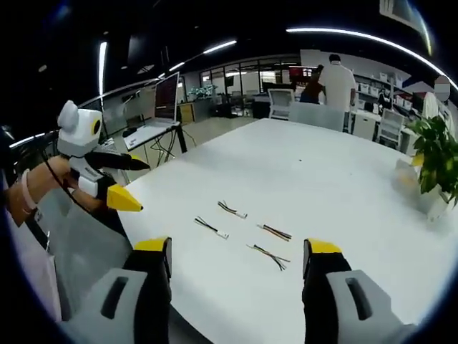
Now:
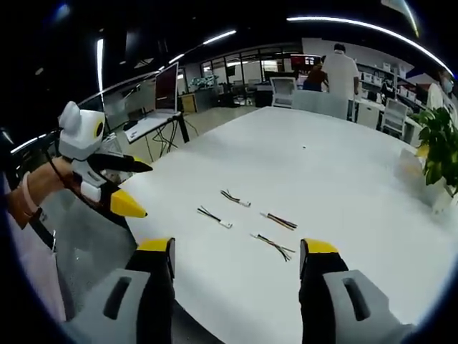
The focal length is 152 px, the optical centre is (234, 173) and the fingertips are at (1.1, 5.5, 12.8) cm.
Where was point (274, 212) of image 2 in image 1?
[270, 224]
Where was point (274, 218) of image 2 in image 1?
[269, 230]
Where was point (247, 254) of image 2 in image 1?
[243, 264]
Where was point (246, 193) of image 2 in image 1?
[242, 205]
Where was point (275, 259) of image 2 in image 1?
[270, 269]
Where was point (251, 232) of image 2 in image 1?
[247, 243]
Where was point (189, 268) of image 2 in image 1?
[186, 277]
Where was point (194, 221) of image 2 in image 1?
[191, 231]
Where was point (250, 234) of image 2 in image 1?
[246, 245]
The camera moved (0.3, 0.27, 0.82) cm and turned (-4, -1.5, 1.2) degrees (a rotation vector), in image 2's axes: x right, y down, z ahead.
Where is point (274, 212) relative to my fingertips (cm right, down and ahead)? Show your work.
In image 1: (270, 224)
Lens distortion: small
Corrected for the turn = (270, 224) rotated by (4, 1.5, -1.2) degrees = (274, 212)
Shift in x = 274 - 274 = 0 px, too small to triangulate
Depth ≈ 31.9 cm
Right of the camera ≈ 8.9 cm
Down from the camera ≈ 8.6 cm
From the fingertips = (right, down, depth) - fingertips = (8.9, 8.6, 31.9) - (1.1, 5.5, 12.8) = (7.8, 3.1, 19.1) cm
Between the fingers? no
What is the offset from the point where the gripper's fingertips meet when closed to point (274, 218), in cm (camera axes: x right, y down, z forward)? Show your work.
In image 1: (269, 230)
Lens distortion: small
Corrected for the turn = (269, 230) rotated by (4, 1.5, -1.2) degrees = (273, 218)
Shift in x = 273 - 274 = -1 px, too small to triangulate
Depth ≈ 30.6 cm
Right of the camera ≈ 8.6 cm
Down from the camera ≈ 9.6 cm
From the fingertips = (right, down, depth) - fingertips = (8.6, 9.6, 30.6) - (1.1, 5.5, 12.8) = (7.5, 4.1, 17.8) cm
Between the fingers? no
